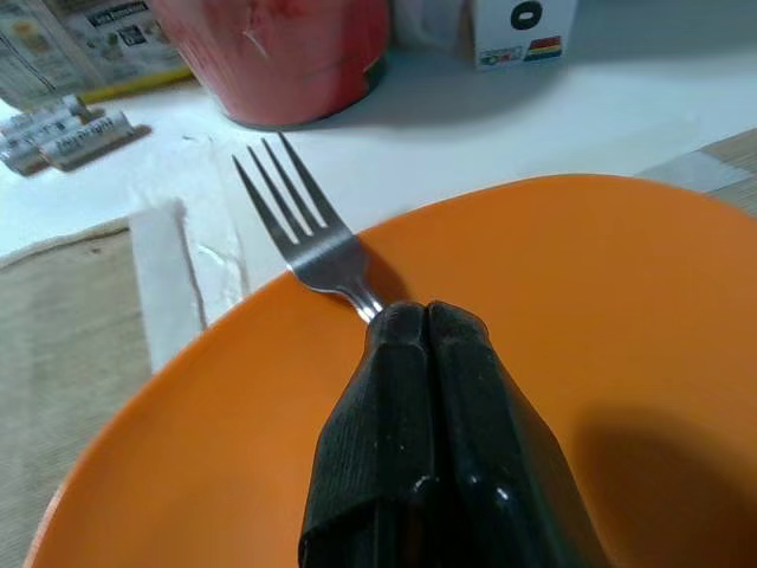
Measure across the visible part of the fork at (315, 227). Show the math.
True size ≈ 2.7 cm
Opposite edges: (280, 253), (336, 213)
Apparent size = √((336 - 280)² + (253 - 213)²) = 69 px
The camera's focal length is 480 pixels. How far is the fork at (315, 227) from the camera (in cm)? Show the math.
Distance = focal length · true size / apparent size = 480 · 2.7 / 69 = 18.8 cm
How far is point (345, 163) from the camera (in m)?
0.221
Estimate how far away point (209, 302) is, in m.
0.187
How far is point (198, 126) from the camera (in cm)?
25.8
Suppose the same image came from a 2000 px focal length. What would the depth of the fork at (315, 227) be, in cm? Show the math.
Distance = focal length · true size / apparent size = 2000 · 2.7 / 69 = 78.3 cm
